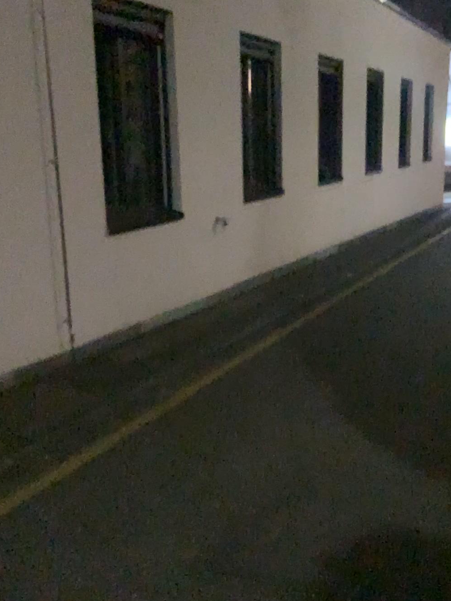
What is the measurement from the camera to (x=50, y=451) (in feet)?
12.6

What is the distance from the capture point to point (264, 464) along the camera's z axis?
11.8 feet

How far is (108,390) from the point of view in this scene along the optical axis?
4.71m

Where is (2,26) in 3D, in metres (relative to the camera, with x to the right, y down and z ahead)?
(-1.31, -1.62, 4.33)

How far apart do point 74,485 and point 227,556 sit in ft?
3.24

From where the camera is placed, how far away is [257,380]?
4905mm

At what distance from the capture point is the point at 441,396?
4.33m

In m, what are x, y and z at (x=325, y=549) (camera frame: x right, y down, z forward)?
(0.38, 0.95, 2.78)

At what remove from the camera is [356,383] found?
4.71 m

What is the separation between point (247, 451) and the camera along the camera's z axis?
3764 mm

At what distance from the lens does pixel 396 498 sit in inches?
124

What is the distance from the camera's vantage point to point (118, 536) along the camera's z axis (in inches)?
117

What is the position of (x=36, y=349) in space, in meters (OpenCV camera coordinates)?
(-1.24, 0.32, 4.87)
